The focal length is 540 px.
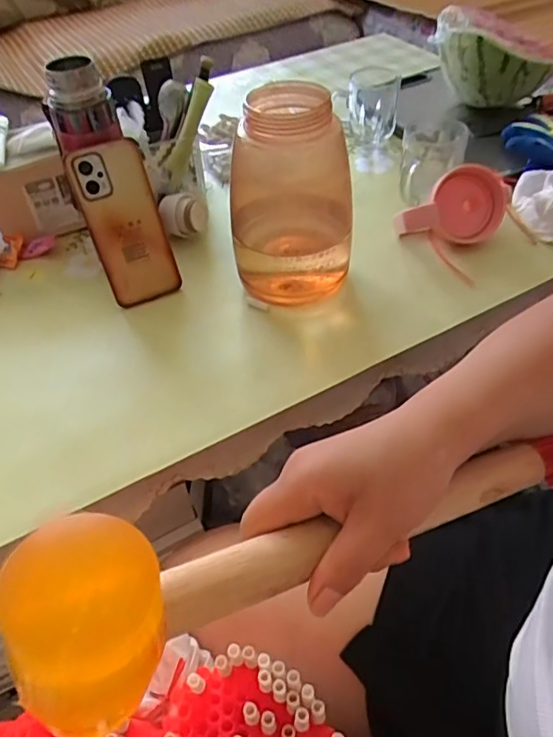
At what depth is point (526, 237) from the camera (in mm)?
665

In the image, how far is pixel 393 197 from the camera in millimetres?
761

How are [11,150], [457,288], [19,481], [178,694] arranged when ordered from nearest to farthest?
[178,694] < [19,481] < [457,288] < [11,150]

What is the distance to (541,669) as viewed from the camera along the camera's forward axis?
0.361 meters

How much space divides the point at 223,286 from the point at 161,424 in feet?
0.637

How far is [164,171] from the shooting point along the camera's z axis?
0.679 m

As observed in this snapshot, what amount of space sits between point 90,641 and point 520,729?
29.6 cm

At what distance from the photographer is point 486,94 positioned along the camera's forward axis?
0.837 m

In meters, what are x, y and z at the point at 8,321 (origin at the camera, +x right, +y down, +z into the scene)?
(-0.293, -0.051, 0.596)

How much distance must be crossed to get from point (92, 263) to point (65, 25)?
4.321ft

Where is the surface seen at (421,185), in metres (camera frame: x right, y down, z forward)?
(0.190, -0.240, 0.714)

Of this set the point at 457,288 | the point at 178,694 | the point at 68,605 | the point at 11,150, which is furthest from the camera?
the point at 11,150

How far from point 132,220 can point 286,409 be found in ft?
0.869

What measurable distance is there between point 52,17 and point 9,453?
163.5 centimetres

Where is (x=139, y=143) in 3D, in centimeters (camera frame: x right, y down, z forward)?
(-16.8, -27.7, 67.1)

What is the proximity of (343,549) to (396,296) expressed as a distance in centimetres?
39.3

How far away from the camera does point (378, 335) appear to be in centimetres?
56.7

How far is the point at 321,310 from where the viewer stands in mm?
588

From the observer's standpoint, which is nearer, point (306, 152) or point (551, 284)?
point (306, 152)

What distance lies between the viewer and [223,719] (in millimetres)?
317

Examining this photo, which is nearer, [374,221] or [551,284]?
[551,284]

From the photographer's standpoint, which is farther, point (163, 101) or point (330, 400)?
point (163, 101)

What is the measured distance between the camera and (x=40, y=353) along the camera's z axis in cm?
56.1
